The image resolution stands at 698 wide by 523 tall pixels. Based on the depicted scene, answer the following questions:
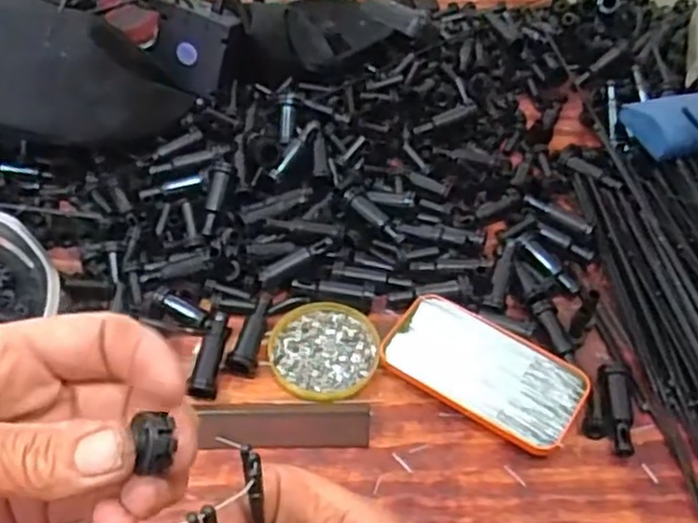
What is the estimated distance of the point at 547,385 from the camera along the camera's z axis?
1.745ft

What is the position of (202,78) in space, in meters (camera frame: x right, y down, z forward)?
(-0.144, -0.180, 0.709)

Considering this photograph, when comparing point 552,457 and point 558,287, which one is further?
point 558,287

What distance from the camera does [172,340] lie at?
1.885ft

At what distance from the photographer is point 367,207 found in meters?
0.624

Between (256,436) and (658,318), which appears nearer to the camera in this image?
(256,436)

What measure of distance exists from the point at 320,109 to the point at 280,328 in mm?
244

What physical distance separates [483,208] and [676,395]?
23.1 centimetres

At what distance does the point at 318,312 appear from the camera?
58.1 cm

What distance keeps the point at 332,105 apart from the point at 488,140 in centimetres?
16.0

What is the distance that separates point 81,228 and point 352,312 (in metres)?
0.253

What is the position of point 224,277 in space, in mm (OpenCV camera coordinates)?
(-102, 13, 589)

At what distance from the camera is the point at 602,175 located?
2.229 feet

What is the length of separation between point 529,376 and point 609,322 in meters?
0.094

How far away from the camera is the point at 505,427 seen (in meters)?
0.509

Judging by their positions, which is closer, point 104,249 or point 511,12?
point 104,249

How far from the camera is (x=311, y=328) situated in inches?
22.36

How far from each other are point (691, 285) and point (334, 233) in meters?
0.298

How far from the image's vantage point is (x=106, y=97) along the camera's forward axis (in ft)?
2.172

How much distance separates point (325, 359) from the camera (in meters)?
0.551

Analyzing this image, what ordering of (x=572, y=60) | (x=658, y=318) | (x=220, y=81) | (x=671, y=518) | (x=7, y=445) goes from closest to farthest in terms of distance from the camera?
(x=7, y=445), (x=671, y=518), (x=658, y=318), (x=220, y=81), (x=572, y=60)

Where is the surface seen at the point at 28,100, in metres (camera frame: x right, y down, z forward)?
(-0.282, -0.142, 0.634)

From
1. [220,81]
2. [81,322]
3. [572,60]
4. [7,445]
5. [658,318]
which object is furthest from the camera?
[572,60]
